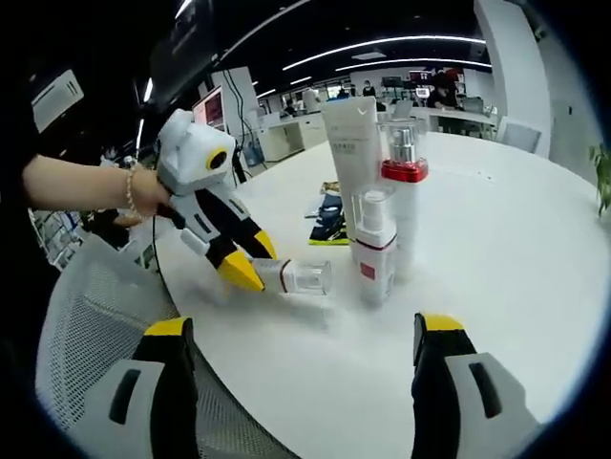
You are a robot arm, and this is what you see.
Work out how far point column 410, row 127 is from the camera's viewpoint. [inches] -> It's roughly 5.0 inches from the lens.
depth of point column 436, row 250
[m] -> The depth is 0.226 meters.
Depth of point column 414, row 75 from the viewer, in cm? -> Close to 322.8 centimeters.
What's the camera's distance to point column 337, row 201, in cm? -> Roughly 38.4 centimeters from the viewpoint.
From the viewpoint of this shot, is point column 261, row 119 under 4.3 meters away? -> Yep
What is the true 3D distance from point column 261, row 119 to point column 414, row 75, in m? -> I get 3.862 meters.
